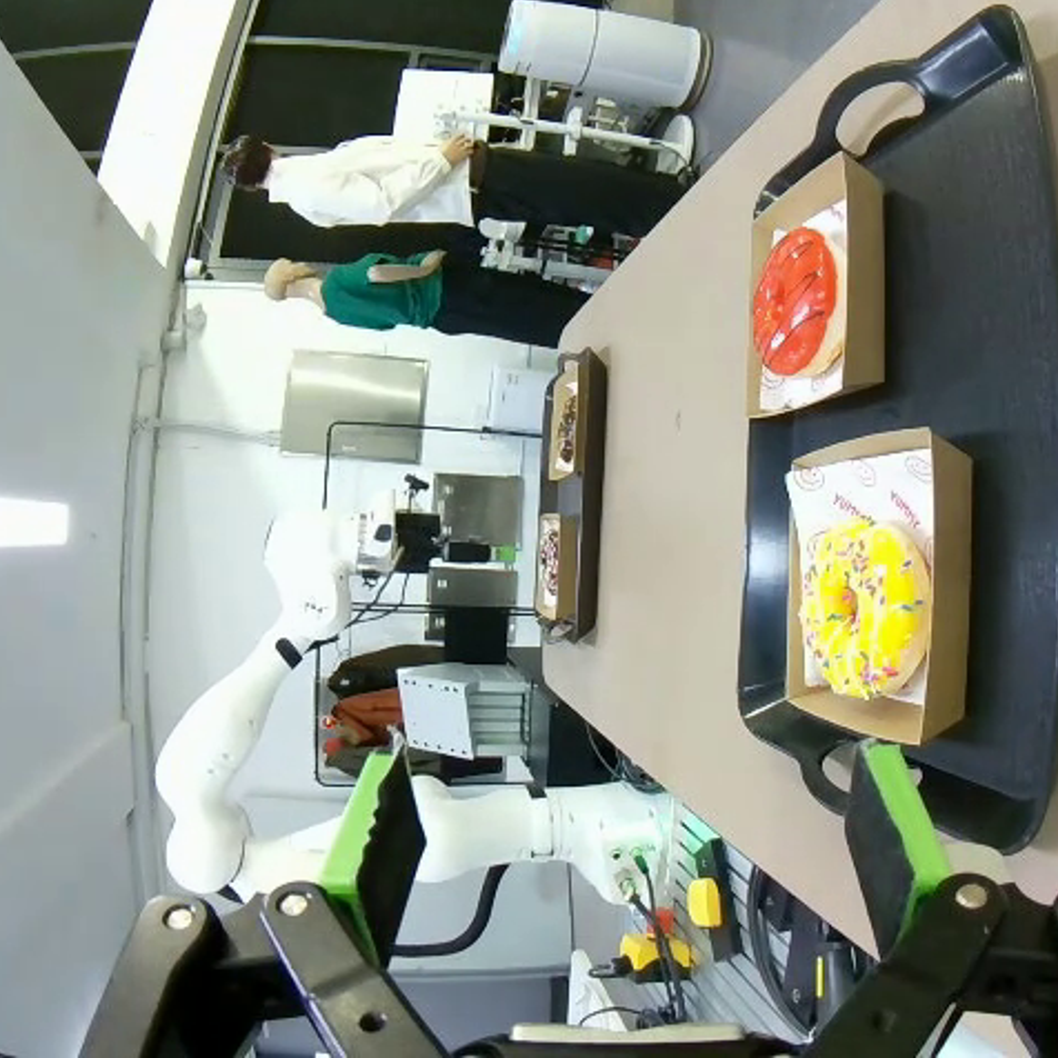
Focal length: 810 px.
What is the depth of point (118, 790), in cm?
358.9
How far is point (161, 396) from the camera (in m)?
4.271
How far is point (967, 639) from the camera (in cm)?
35.7
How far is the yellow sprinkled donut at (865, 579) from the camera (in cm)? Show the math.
Physical size ~ 8.7 cm
Opposite edges: (860, 696), (869, 523)
Size in pixels = sqrt((869 - 860)**2 + (696 - 523)**2) = 173 px
Distance = focal length * physical size / size in pixels = 810 * 8.7 / 173 = 40.7 cm
